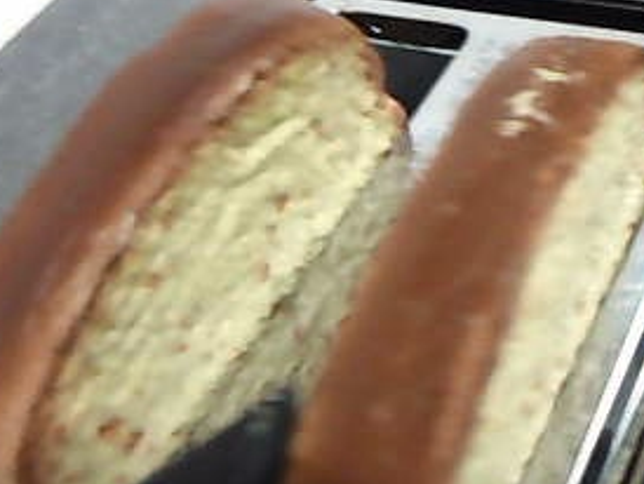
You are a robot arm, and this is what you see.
Compare the depth of the spot at pixel 558,212 and the spot at pixel 440,41. Which is farther?
The spot at pixel 440,41

Checking: how far is the spot at pixel 398,377 from my camera right now? Round it.
0.12 m

Please tell me whether the spot at pixel 83,250 or the spot at pixel 428,236 is farther from the camera.
The spot at pixel 83,250

What distance separates the spot at pixel 245,170 from the camera? Round it.
0.17 m

what depth is the spot at pixel 398,311 at
Round it.
0.12 m

